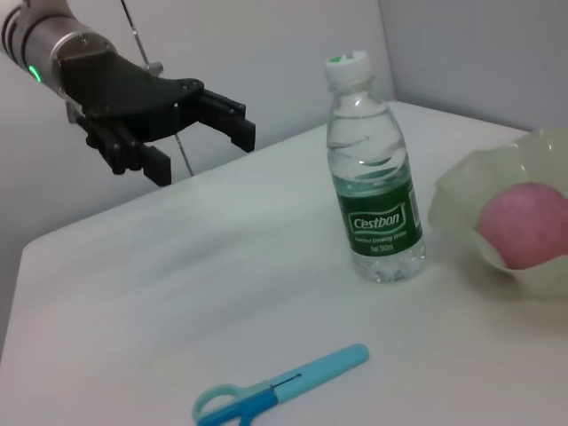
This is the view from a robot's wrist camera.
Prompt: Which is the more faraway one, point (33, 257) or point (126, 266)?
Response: point (33, 257)

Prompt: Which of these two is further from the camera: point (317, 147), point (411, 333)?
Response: point (317, 147)

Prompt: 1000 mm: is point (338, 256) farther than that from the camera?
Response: no

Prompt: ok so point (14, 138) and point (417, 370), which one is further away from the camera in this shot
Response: point (14, 138)

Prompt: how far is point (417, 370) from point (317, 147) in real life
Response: 471 mm

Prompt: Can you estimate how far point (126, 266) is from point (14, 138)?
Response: 277 mm

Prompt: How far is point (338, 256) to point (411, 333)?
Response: 130 mm

